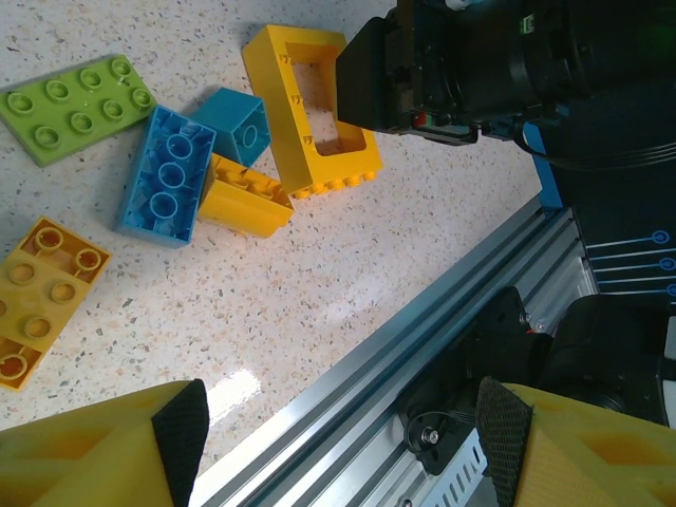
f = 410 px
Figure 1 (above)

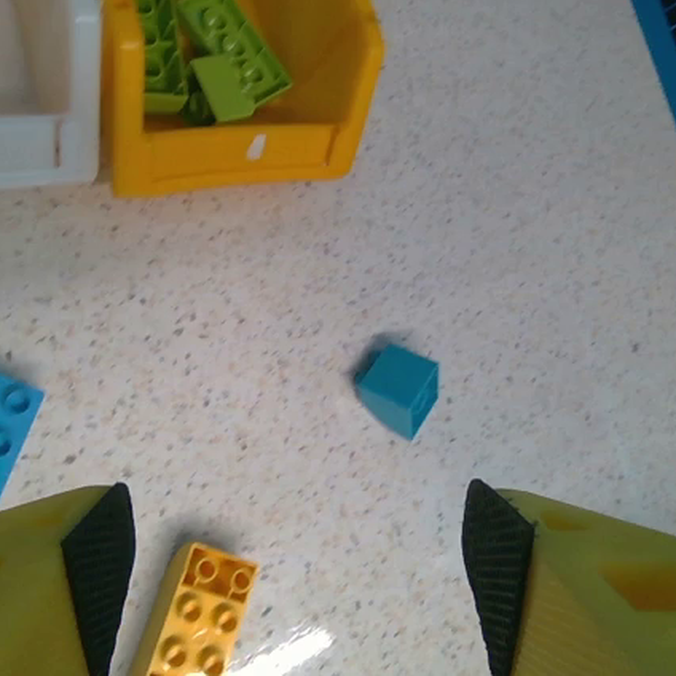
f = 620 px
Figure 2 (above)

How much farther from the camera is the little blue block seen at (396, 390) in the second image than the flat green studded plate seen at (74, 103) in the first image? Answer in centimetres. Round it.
12 centimetres.
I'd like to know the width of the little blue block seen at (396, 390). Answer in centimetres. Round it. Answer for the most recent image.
4 centimetres.
